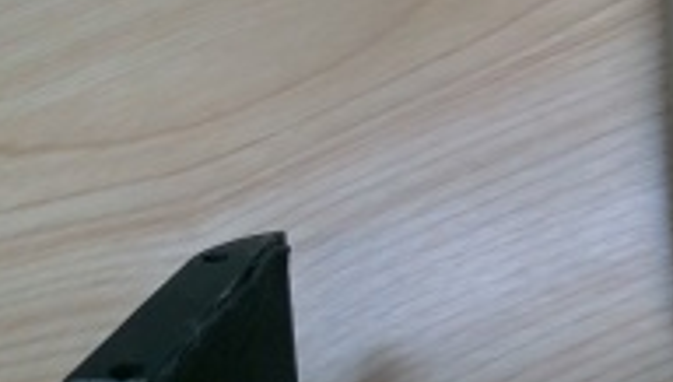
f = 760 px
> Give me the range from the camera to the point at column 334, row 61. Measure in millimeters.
141 mm
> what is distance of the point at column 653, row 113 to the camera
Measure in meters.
0.118 m
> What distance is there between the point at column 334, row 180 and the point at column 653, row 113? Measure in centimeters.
5.4 cm
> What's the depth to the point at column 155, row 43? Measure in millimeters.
156 mm
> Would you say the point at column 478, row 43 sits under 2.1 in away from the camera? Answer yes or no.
no
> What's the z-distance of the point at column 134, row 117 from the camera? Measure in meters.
0.149 m
